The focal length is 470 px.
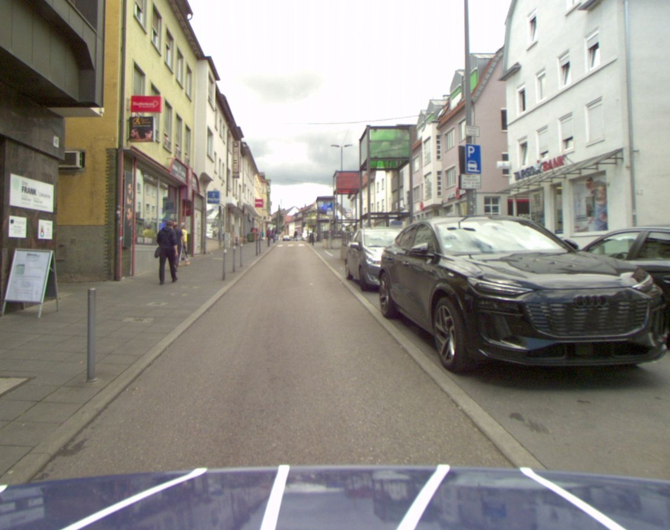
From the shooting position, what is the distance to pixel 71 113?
8029 millimetres

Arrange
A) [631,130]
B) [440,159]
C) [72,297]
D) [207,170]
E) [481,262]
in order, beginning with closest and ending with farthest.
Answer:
[481,262], [72,297], [631,130], [207,170], [440,159]

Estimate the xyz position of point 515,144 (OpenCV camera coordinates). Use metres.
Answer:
(9.86, -6.73, 27.03)

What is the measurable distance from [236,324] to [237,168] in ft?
98.9

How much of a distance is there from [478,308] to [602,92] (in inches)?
750

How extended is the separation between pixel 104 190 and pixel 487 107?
27.6 metres

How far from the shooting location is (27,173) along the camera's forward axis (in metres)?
7.79

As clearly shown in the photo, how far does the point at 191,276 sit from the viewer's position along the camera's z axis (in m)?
14.8

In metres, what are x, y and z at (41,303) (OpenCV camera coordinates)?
(-4.83, 0.64, 7.34)

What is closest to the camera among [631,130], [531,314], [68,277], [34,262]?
[531,314]

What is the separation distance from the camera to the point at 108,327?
24.8 feet

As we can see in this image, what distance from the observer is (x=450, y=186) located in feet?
126

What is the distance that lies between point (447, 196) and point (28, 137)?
3453cm

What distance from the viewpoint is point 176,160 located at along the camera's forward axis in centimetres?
1672

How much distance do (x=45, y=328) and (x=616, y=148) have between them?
1995cm

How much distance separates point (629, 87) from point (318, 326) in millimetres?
16842

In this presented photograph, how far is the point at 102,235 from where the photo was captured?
11.8 metres

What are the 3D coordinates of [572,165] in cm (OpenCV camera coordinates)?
(1029, -442, 2174)

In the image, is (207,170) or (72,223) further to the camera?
(207,170)

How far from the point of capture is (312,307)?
9.86 m

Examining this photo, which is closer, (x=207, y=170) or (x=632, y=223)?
(x=632, y=223)

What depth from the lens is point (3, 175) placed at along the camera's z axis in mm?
7147

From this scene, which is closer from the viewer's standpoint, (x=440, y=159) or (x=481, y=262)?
(x=481, y=262)
